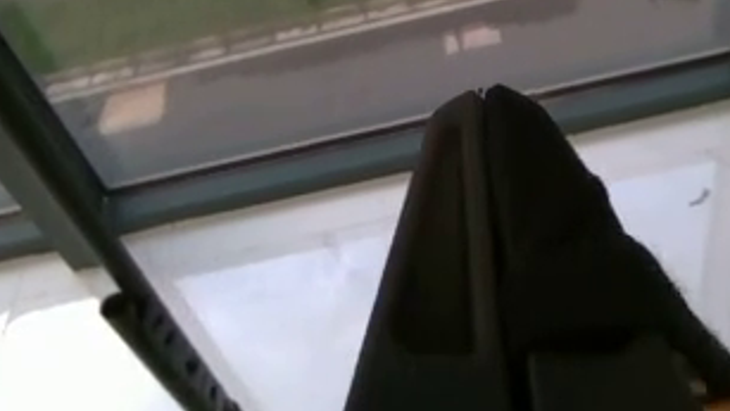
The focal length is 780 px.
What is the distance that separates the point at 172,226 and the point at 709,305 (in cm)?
109.6

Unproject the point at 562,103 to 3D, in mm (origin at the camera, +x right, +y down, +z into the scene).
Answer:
(422, -219, 1618)

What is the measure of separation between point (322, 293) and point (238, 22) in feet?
1.786

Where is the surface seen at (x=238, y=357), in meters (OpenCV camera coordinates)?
(-0.231, 0.279, 1.488)

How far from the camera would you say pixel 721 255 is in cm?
138.7

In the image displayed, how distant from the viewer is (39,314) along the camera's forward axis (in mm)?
1646

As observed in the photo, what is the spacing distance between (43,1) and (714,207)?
4.260 feet

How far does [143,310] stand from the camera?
642mm

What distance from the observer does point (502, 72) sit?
1.586m

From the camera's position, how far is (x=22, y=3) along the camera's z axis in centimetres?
138.7

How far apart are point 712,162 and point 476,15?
55.8 cm

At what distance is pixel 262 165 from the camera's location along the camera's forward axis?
1.705 m

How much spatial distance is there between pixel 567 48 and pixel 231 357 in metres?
0.905

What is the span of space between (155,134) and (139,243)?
0.796 ft

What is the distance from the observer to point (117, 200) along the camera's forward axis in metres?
1.729

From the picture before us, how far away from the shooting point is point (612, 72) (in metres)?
1.629

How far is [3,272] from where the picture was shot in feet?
5.696

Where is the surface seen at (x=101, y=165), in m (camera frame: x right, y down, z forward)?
(-0.565, -0.091, 1.700)
